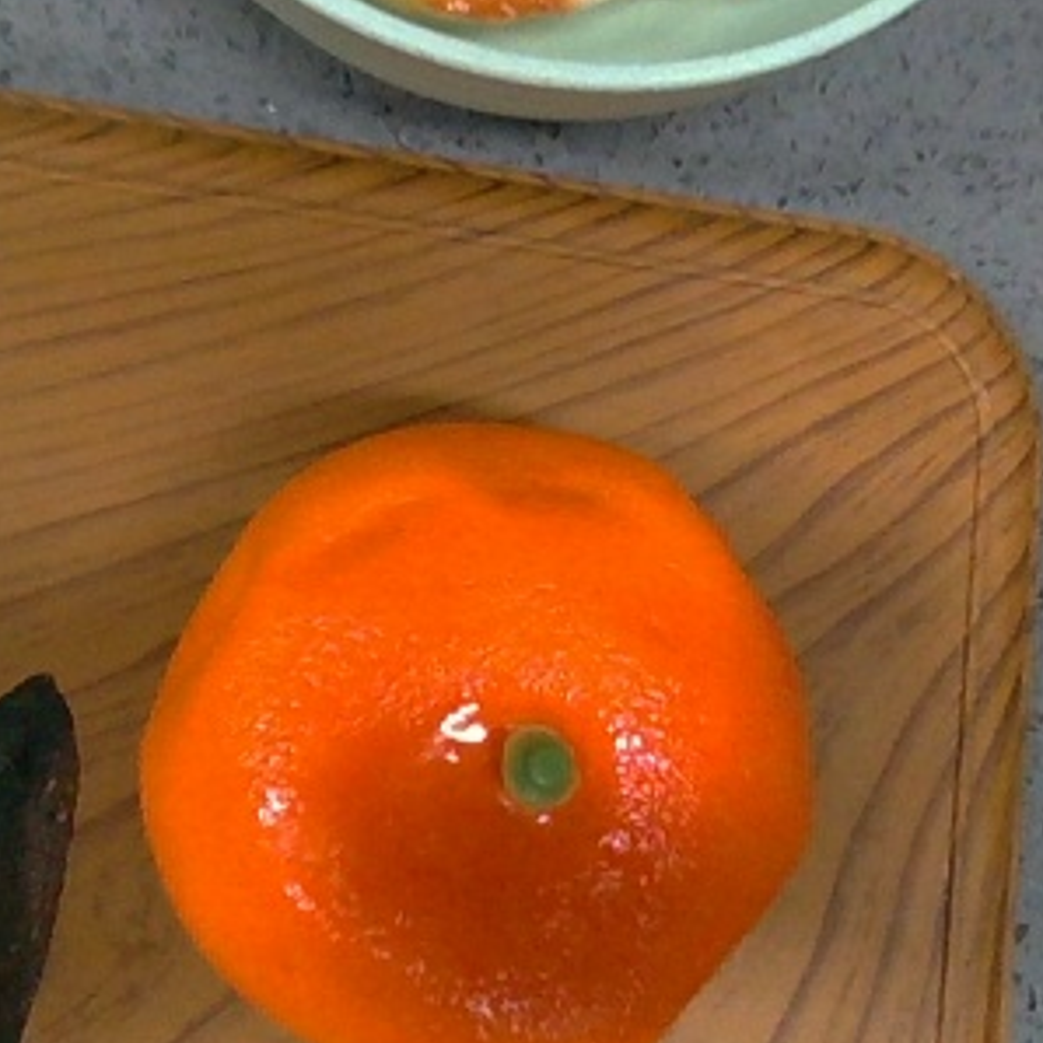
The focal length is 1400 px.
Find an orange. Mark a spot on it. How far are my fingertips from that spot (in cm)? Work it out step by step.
Where the fingertips would meet: pixel (657, 736), depth ≈ 10.2 cm
Orange: pixel (474, 757), depth ≈ 13.6 cm
Ahead = object depth - fingertip depth = 13.6 - 10.2 = 3.4 cm
Right of the fingertips ≈ -1.4 cm
Down from the fingertips ≈ 0.8 cm
Total distance = √(ahead² + right² + down²) = √(3.4² + (-1.4)² + 0.8²) = 3.8 cm
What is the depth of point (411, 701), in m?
0.137
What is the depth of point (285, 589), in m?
0.143
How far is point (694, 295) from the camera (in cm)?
20.6
